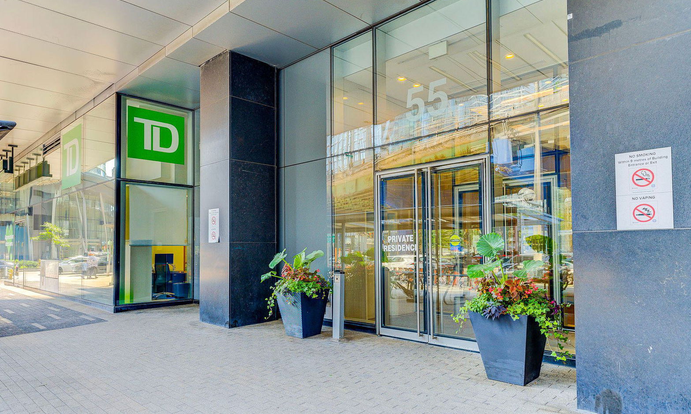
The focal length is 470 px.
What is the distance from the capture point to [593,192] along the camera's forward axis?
374 cm

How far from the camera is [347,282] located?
24.2 feet

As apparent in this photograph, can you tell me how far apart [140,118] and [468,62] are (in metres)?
7.34

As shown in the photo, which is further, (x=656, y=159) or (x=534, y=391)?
(x=534, y=391)

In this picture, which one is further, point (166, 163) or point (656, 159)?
point (166, 163)

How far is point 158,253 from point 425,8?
7.68 metres

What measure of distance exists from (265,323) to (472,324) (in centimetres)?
430

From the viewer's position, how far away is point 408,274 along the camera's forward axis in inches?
254

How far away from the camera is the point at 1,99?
34.7 ft

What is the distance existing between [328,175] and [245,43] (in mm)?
2575

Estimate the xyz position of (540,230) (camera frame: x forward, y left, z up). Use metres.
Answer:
(5.17, -2.17, -0.26)

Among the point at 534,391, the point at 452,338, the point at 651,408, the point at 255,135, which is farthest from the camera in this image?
the point at 255,135

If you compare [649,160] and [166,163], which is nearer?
[649,160]

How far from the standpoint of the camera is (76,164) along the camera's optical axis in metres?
11.5

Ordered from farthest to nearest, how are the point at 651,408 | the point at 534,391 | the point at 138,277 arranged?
the point at 138,277, the point at 534,391, the point at 651,408

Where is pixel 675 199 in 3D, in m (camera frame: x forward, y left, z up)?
(3.35, -2.38, 0.06)

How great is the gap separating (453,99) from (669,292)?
3572 mm

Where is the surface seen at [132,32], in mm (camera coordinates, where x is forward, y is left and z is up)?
(7528, 3453, 2815)

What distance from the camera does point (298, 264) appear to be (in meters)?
6.84

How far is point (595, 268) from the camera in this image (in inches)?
145

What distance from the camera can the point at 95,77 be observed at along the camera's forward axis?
9.54 meters

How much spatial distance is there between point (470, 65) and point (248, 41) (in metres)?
3.70

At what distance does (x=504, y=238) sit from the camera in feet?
17.8
